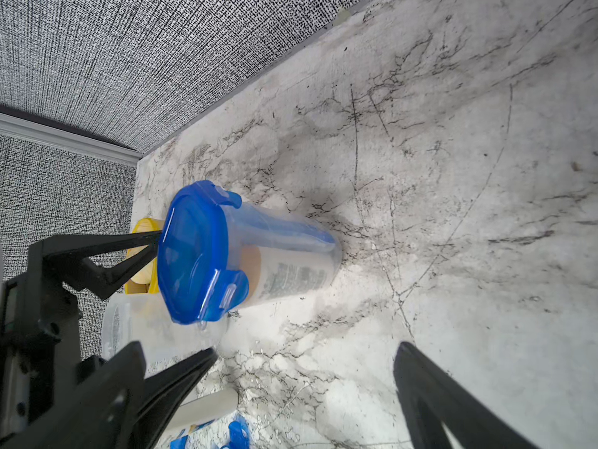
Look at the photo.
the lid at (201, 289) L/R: Left.
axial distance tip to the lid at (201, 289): 0.05 metres.
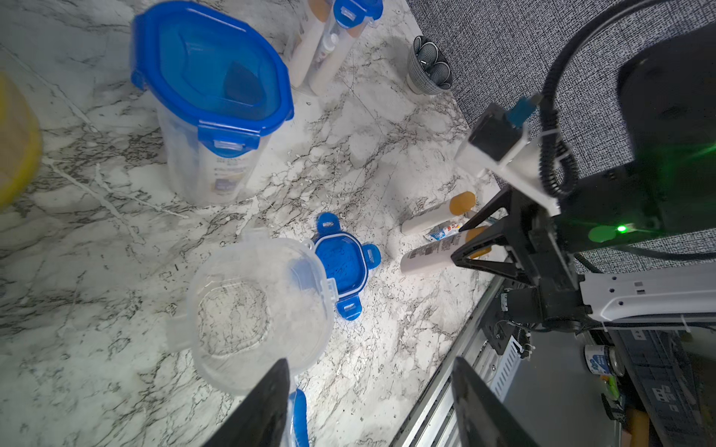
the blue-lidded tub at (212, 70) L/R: Left.
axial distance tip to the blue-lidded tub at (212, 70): 0.11 metres.
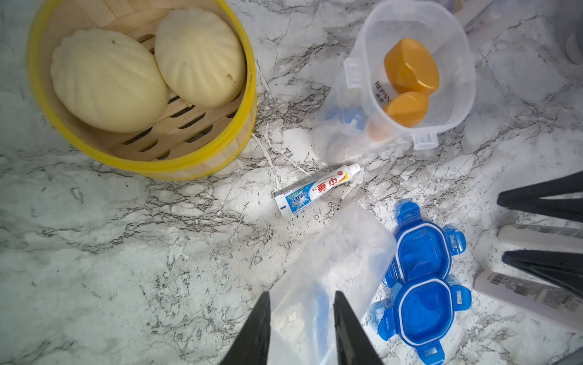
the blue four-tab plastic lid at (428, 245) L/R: Right.
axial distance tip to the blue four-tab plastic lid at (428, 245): 0.14 metres.
